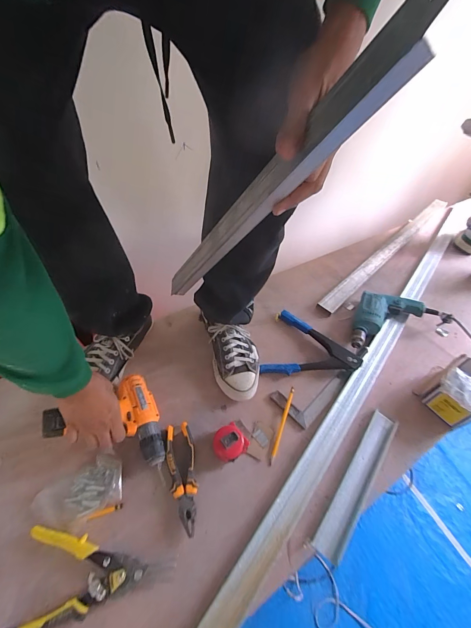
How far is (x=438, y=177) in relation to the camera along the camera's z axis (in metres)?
1.559

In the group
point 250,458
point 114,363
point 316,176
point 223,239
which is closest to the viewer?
point 316,176

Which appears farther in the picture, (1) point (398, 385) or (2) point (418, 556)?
(2) point (418, 556)

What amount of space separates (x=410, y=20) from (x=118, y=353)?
0.669 metres

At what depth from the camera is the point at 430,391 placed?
679 millimetres

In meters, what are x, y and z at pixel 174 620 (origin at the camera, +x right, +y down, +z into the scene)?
(-0.089, 0.445, 0.437)

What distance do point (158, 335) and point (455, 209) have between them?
1.513 metres

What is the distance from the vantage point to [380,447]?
0.629 m

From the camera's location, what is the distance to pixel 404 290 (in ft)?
2.990

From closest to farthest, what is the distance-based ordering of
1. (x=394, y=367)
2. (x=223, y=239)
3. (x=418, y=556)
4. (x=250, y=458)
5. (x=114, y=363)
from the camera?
(x=223, y=239), (x=250, y=458), (x=114, y=363), (x=394, y=367), (x=418, y=556)

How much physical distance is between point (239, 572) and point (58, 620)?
263mm

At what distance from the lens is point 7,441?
1.943 feet

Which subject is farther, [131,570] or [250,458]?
[250,458]

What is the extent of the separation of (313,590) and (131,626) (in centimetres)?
83.2

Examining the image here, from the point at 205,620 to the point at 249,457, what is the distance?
24.1cm

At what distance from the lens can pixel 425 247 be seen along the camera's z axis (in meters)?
1.107

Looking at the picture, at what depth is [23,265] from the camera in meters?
0.293

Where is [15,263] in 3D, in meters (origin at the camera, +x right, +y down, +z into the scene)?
(-0.206, -0.047, 0.282)

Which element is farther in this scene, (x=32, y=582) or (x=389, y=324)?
(x=389, y=324)

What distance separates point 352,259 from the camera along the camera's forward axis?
41.52 inches

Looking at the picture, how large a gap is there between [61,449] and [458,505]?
1421mm

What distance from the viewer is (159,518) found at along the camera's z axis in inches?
20.84

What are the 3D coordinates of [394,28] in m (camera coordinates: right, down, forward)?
(0.119, -0.215, 0.226)
